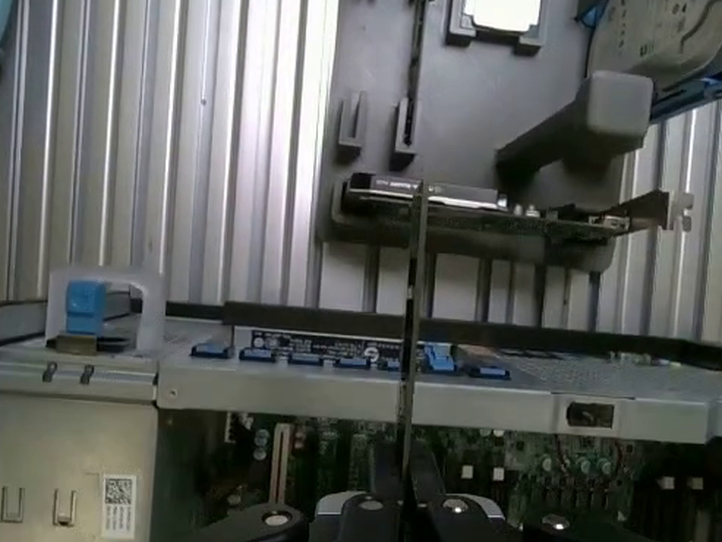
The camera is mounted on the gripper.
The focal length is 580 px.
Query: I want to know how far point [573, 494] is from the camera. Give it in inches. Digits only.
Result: 15.2
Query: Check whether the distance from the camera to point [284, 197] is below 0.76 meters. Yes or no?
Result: Yes
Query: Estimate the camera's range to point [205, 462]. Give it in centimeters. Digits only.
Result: 33.0
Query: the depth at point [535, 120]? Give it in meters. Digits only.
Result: 0.400
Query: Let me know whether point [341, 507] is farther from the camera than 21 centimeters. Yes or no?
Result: No
